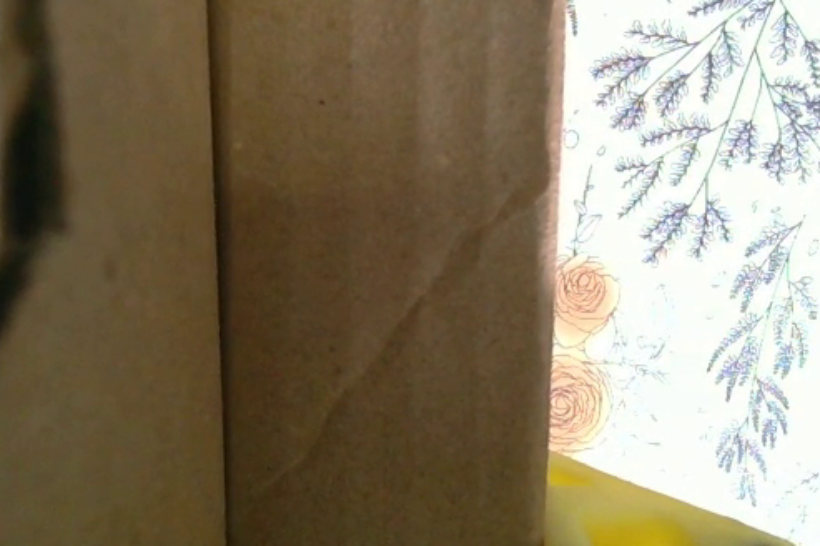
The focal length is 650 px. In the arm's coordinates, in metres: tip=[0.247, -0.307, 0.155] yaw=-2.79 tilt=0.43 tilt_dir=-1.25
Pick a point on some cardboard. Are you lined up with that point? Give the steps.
Cardboard: pixel (378, 89)
Spot straight below the gripper: (369, 484)
Offset right in the picture ≈ 0.002 m
Offset up in the picture ≈ 0.051 m
Picture right, in the arm's axes = (cos(yaw), sin(yaw)) = (cos(-2.79), sin(-2.79)) = (-0.939, -0.344)
Picture up, in the arm's axes = (-sin(yaw), cos(yaw)) = (0.344, -0.939)
Move = offset right × picture right + offset up × picture up = 0.002 × (-0.939, -0.344) + 0.051 × (0.344, -0.939) = (0.016, -0.049) m
Target = tip + move = (0.247, -0.307) + (0.016, -0.049) = (0.263, -0.356) m
Length of the move = √(0.016² + (-0.049)²) = 0.052 m
Lined up (within 0.02 m)? 0.052 ≥ 0.02, so no
